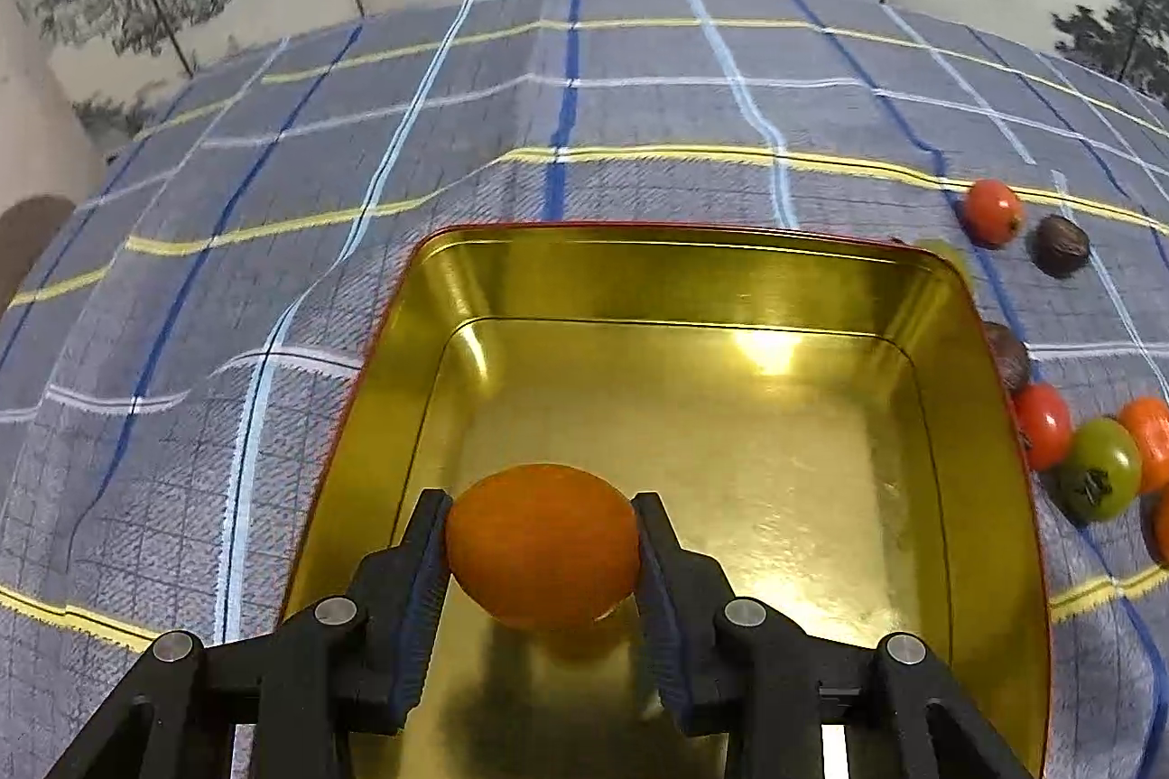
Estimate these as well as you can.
With the red tomato seen at (993,213) as the reference, the gold metal tray seen at (807,396) lies to the left in the picture.
For the orange fruit seen at (542,542) versus the gold metal tray seen at (807,396) in the camera frame, the vertical direction is down.
The answer for where the orange fruit seen at (542,542) is vertically in the image relative to the red tomato seen at (993,213) is down.
Pushing the orange fruit seen at (542,542) to the red tomato seen at (993,213) moves it, in depth from the camera, farther
the gold metal tray seen at (807,396) is the destination; in depth from the camera, the orange fruit seen at (542,542) goes farther
Compared with the gold metal tray seen at (807,396), the orange fruit seen at (542,542) sits to the left in the photo.
